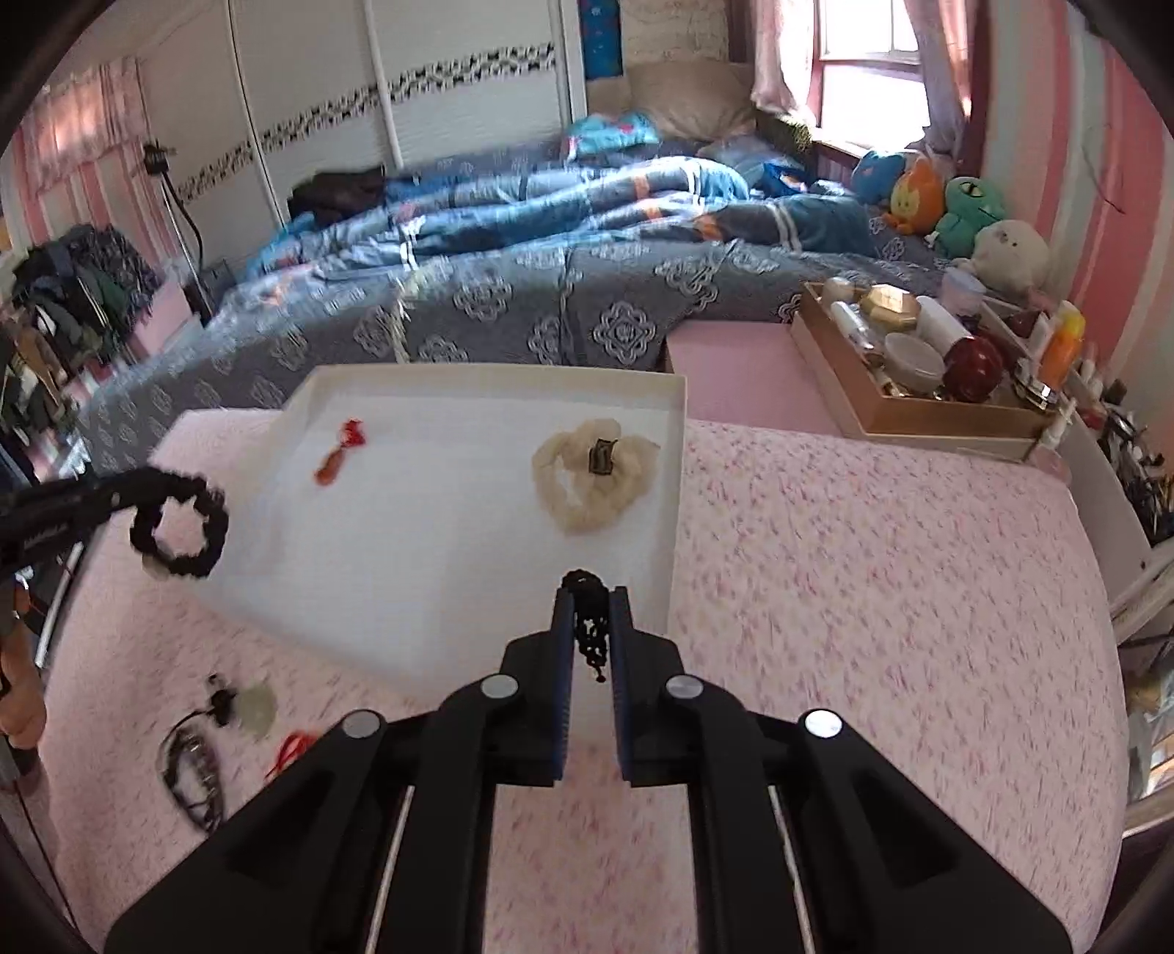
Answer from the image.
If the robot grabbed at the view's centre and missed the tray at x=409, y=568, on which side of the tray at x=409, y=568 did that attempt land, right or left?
Right
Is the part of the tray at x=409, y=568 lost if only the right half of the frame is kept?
Yes
